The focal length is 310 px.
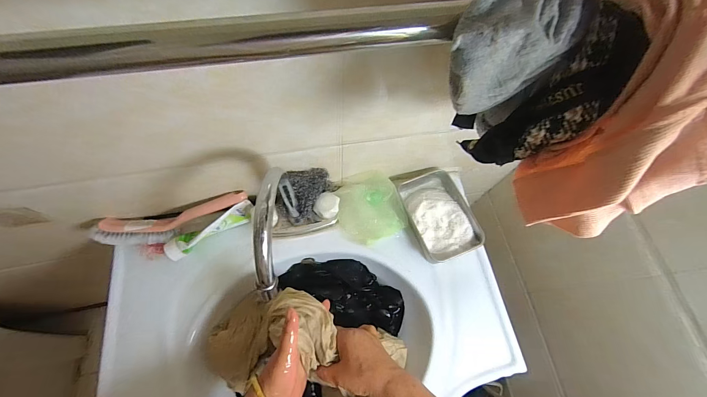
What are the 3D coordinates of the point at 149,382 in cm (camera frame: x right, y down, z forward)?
(-28.5, 25.7, 42.9)

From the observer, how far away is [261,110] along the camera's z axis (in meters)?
0.335

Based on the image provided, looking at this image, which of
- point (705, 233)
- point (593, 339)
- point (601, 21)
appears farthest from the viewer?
point (593, 339)

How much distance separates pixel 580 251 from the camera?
1.742 ft

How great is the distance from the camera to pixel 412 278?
0.507 m

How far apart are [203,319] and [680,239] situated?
2.094 ft

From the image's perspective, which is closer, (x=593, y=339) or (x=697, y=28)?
(x=697, y=28)

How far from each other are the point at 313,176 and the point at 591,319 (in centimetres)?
53.3

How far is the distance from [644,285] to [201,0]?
0.603 meters

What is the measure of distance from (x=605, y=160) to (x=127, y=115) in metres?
0.385

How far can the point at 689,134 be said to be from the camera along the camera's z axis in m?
0.144

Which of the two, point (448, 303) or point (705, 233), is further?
point (448, 303)

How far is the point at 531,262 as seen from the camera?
0.653 meters

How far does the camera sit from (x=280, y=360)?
0.353m

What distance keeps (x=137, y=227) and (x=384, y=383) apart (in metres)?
0.434

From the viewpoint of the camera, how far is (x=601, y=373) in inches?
20.58

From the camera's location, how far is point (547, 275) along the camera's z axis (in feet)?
2.025

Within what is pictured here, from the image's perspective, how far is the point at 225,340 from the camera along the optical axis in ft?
1.524

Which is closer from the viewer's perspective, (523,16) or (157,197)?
(523,16)

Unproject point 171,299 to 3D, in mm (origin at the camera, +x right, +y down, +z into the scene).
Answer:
(-284, 158, 481)

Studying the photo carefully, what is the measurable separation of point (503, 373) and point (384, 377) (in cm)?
21.6

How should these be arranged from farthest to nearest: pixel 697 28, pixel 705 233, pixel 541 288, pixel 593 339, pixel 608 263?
pixel 541 288, pixel 593 339, pixel 608 263, pixel 705 233, pixel 697 28

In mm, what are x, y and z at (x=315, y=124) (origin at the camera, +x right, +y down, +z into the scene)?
(-47, -91, 376)
